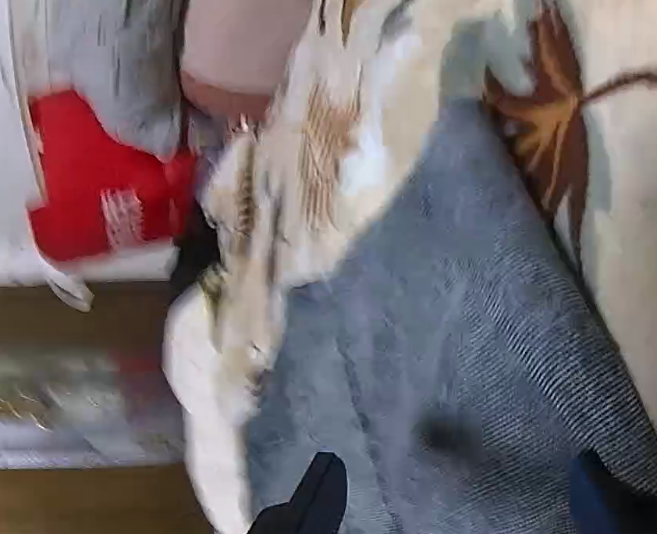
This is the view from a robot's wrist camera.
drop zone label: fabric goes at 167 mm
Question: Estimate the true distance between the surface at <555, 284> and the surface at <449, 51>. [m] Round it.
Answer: 0.11

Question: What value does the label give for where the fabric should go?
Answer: 167 mm

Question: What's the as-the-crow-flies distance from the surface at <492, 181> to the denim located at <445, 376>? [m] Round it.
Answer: 0.06

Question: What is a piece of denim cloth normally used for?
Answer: Denim is normally used for making clothes such as jeans and jackets.

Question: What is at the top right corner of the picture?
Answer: It is a brown leaf design on a cream-coloured fabric.

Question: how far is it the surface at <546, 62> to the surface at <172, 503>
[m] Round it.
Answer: 1.36

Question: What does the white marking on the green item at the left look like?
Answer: The item at the left with the white marking is red, not green, and the marking looks like a blurry patch of print.

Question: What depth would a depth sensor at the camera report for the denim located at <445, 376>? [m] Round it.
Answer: 0.15

